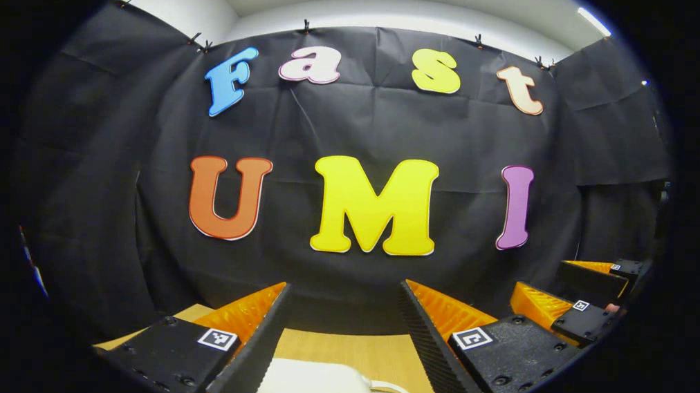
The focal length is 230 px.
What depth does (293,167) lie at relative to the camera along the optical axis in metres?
0.590

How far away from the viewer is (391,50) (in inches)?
24.42

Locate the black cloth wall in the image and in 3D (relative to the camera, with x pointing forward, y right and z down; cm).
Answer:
(353, 132), at (59.6, 0.9, -20.6)

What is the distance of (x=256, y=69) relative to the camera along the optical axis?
62.9cm

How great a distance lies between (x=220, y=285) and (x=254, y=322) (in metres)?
0.641

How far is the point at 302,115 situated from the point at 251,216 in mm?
369

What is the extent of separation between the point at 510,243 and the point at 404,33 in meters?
0.964

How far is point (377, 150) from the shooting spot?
58.6 centimetres

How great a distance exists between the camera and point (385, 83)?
2.013 ft

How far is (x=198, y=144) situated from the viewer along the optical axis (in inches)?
24.05

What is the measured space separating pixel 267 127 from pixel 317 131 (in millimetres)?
167

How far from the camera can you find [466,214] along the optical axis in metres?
0.562

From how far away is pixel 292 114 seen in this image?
610mm

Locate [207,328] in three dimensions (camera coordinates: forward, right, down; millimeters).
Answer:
(66, -65, 69)

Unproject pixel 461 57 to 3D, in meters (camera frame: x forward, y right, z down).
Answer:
(0.611, 0.440, -0.617)

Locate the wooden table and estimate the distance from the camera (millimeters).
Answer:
(380, 353), 457 millimeters
